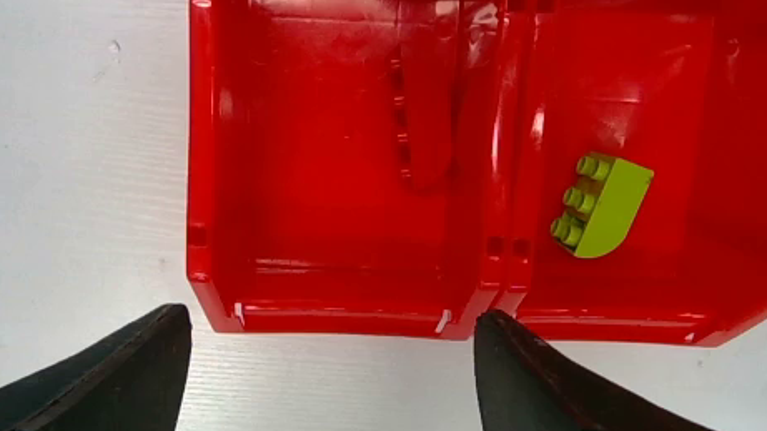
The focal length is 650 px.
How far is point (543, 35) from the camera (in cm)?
22.7
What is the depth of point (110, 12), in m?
0.299
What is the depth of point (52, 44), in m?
0.301
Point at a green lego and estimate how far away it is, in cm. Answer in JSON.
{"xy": [603, 202], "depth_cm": 28.6}
